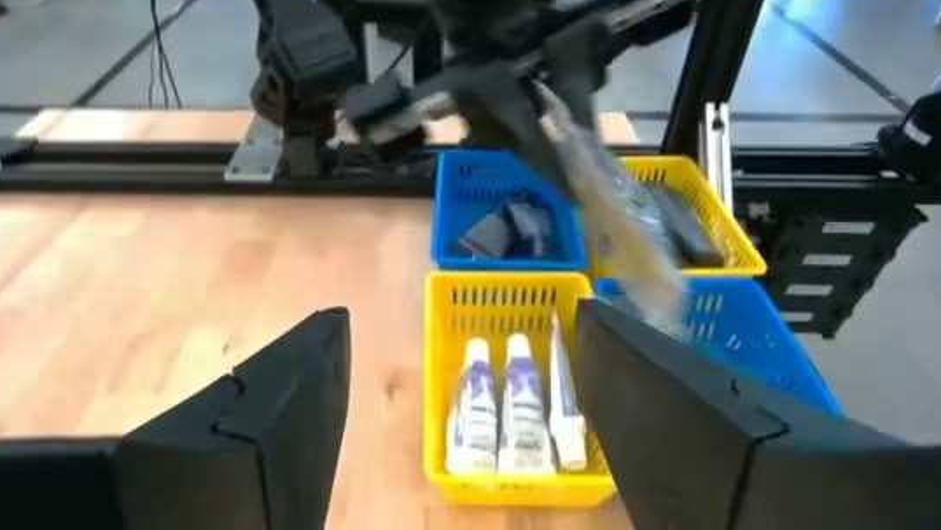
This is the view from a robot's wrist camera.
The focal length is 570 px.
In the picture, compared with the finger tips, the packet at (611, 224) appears higher.
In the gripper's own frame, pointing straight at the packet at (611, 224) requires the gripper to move down.
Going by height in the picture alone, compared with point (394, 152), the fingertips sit lower.
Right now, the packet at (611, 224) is 0.154 meters from the gripper tips.
